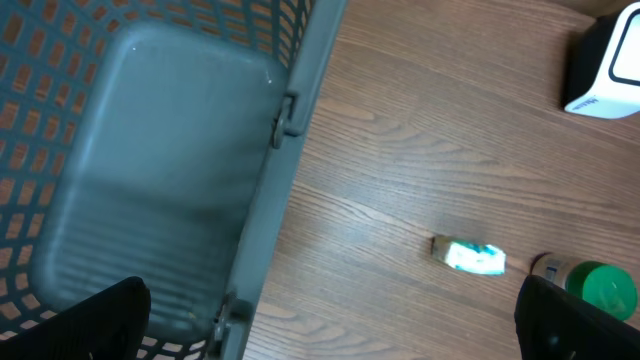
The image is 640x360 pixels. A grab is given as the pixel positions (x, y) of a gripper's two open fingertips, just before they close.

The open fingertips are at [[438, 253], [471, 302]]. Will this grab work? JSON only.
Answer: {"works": false, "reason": "finger_hits_object"}

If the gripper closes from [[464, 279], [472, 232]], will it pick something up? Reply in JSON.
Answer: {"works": true}

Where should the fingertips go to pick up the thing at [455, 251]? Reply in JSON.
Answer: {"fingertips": [[462, 276], [468, 233]]}

